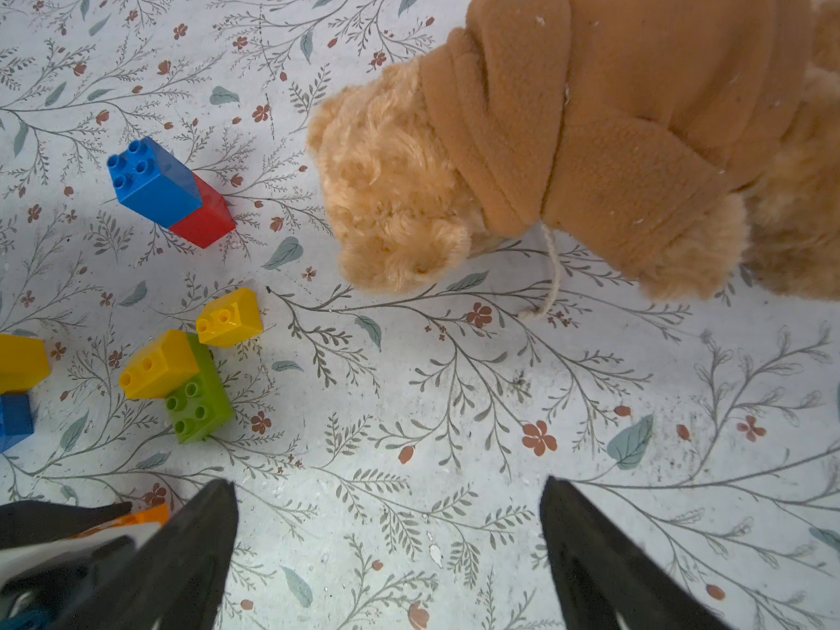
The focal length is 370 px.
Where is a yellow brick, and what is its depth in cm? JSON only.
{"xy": [161, 365], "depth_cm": 22.8}
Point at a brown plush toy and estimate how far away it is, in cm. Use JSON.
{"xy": [648, 111], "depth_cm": 14.7}
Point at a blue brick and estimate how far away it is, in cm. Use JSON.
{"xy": [154, 184], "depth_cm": 22.7}
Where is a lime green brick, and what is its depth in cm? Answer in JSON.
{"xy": [198, 404], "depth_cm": 24.5}
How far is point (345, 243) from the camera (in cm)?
18.8
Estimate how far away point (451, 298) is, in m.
0.248
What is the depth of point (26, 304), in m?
0.322
